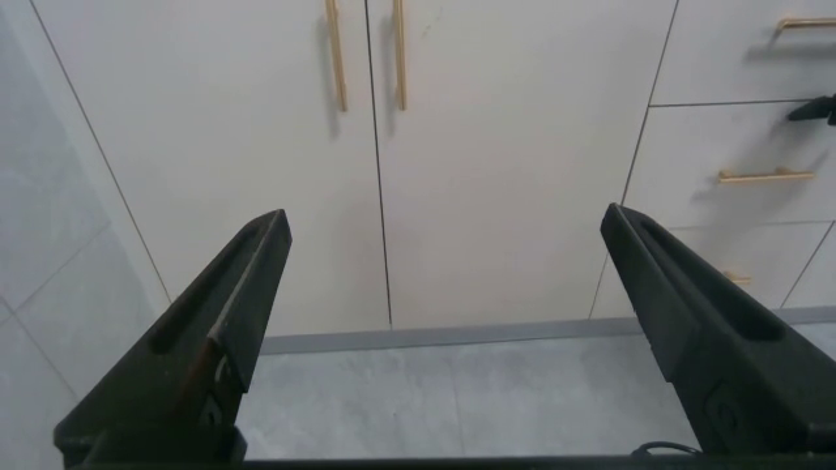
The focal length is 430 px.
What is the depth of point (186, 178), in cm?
63.9
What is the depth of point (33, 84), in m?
0.534
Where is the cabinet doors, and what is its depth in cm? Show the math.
Pixel: (366, 157)
Opposite edges: (112, 172), (375, 152)
Apparent span = √((375 − 112)² + (172 − 152)²) = 264 px
Real span ≈ 38.9 cm
Distance from the camera = focal length × real span ÷ apparent span = 430 × 38.9 ÷ 264 = 63.4 cm
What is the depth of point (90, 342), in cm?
60.5
